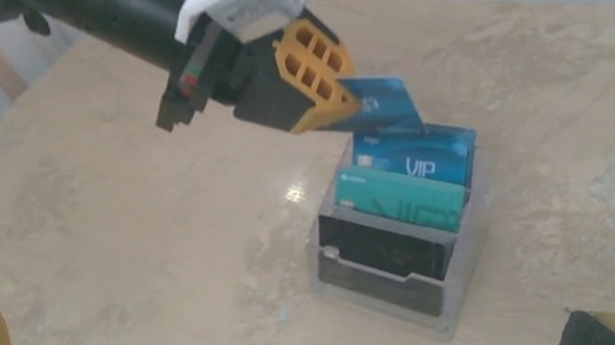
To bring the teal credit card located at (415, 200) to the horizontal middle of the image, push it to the left.
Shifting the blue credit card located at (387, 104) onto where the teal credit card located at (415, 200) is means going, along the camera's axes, 3.0 centimeters to the right, 6.3 centimeters down and 5.5 centimeters forward.
